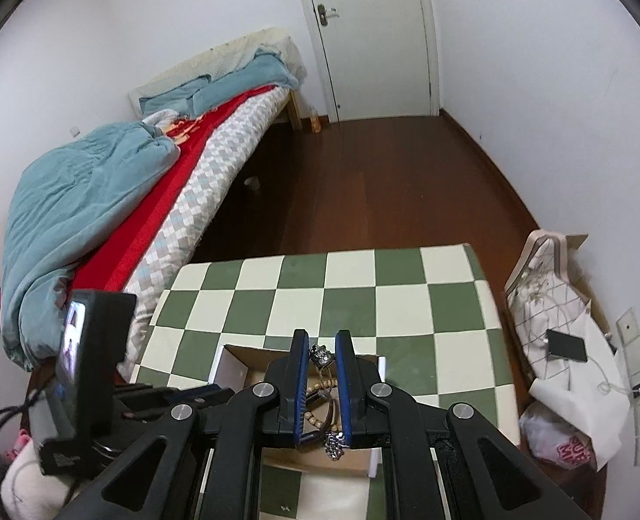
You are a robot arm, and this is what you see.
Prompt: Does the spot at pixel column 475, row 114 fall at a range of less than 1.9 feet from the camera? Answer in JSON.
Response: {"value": false}

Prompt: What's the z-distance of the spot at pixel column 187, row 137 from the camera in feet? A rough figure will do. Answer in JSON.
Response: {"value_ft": 4}

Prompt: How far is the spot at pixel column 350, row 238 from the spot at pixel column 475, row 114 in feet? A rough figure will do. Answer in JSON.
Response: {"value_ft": 4}

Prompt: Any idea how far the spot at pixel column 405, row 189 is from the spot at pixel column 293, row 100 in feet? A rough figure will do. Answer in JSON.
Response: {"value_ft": 4}

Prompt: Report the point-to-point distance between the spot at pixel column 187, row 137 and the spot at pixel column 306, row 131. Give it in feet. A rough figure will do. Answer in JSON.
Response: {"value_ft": 4}

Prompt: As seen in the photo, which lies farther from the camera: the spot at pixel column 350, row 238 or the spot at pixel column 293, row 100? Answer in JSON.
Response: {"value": "spot at pixel column 293, row 100"}

